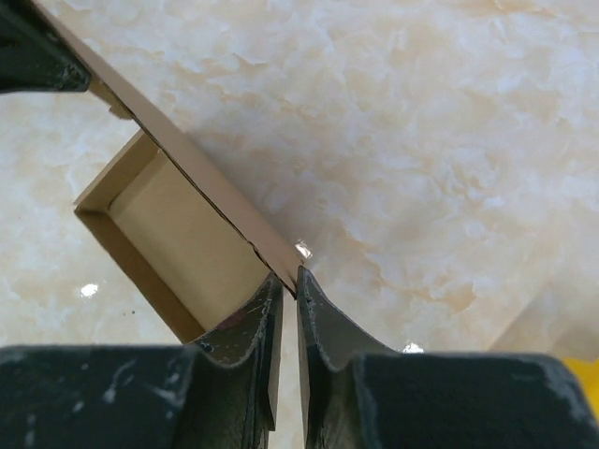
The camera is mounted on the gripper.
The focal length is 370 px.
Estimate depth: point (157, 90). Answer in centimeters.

26.7

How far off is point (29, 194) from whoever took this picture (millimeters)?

267

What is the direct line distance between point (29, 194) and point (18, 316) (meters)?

0.088

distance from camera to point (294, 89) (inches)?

10.2

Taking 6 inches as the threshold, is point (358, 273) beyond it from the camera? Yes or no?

yes

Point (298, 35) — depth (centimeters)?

26.3

